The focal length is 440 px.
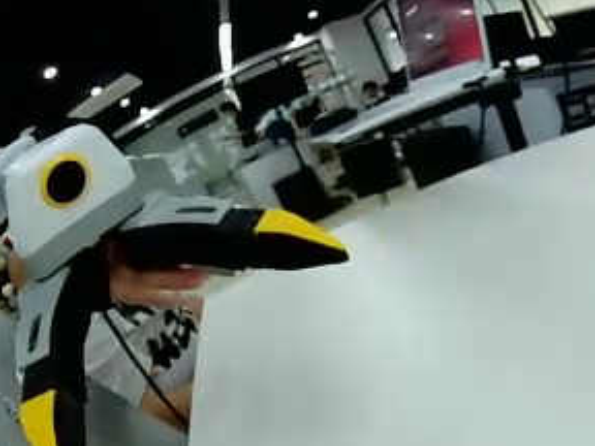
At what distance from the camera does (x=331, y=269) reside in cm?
40.2

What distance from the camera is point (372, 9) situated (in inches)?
170.97

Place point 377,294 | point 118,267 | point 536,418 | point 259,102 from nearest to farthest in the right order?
point 536,418
point 118,267
point 377,294
point 259,102

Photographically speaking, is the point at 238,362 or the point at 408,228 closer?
the point at 238,362

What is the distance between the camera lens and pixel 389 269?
0.343 metres

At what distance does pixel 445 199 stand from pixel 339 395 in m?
0.289

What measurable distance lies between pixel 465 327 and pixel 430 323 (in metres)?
0.025

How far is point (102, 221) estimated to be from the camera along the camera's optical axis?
21.9 centimetres

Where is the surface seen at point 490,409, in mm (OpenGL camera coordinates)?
(82, -77, -160)

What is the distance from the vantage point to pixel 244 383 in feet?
0.927

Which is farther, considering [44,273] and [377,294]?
[377,294]

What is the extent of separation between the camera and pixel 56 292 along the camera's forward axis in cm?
19.2

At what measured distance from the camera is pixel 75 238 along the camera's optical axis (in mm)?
210

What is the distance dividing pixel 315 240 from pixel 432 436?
0.101 metres

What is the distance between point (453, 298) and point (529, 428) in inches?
4.83

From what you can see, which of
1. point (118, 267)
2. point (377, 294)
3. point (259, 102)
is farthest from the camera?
point (259, 102)

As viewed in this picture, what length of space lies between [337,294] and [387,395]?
14.5cm

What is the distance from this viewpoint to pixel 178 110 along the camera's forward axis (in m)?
4.455

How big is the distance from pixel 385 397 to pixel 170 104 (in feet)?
15.381

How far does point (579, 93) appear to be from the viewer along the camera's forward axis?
1.436m

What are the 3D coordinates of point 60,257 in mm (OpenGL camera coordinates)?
(-125, -9, -207)

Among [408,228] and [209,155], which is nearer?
[408,228]

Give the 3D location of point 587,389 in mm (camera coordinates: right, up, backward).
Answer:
(119, -63, -141)
